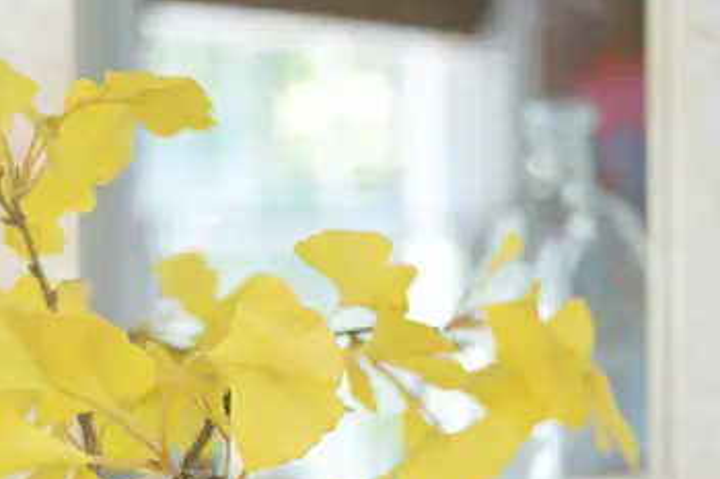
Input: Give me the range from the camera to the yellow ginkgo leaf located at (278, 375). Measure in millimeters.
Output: Roughly 1317 millimeters.
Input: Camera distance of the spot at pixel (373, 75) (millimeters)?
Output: Roughly 1698 millimeters.
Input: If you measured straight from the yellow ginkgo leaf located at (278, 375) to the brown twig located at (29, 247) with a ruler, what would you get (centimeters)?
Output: Roughly 14.5 centimeters.
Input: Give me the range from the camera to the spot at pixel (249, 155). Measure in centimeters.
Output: Roughly 165.1 centimeters.
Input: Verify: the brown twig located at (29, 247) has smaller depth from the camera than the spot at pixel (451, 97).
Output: Yep.
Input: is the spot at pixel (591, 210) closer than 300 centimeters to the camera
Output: Yep.
